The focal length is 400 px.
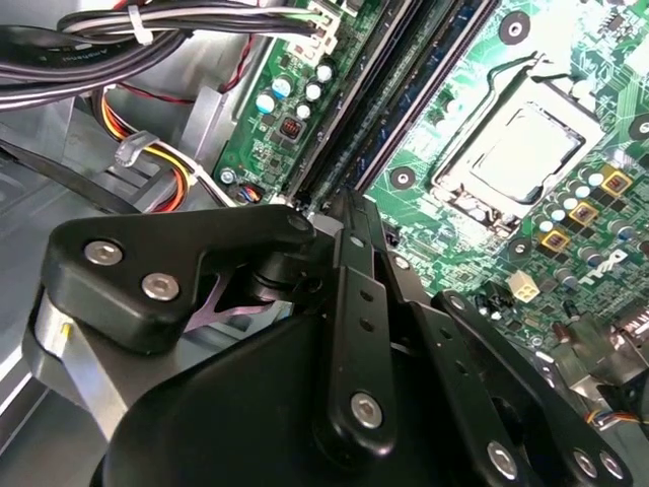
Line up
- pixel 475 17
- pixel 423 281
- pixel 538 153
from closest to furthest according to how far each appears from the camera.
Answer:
pixel 475 17 < pixel 538 153 < pixel 423 281

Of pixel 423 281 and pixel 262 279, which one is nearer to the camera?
pixel 262 279

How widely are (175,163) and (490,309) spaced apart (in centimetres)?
18.1

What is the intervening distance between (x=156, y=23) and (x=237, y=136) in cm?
7.7

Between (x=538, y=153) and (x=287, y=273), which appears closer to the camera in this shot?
(x=287, y=273)

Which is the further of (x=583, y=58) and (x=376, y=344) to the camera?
(x=583, y=58)

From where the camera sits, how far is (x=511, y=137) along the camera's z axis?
0.176 metres

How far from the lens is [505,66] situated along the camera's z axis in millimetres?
164

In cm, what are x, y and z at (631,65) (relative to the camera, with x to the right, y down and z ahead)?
(12.5, -7.1, 16.2)

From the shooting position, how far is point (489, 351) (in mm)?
100

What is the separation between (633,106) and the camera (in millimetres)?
170

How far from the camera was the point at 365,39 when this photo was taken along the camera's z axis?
160 mm

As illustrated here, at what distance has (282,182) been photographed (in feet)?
0.658

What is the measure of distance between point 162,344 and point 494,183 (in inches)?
6.51

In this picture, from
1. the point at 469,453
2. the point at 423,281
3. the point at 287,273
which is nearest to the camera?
the point at 469,453

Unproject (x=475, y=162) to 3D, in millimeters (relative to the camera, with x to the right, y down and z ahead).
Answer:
(70, -36, 184)

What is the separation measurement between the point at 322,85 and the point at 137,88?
0.309 feet

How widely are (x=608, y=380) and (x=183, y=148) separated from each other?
256 mm

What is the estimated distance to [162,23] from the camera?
11.4 cm

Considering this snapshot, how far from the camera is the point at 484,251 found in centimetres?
21.4

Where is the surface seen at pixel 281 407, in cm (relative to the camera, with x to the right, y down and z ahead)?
(-0.7, 2.7, 6.4)

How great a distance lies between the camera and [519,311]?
23.4cm

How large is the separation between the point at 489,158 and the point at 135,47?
0.483 feet
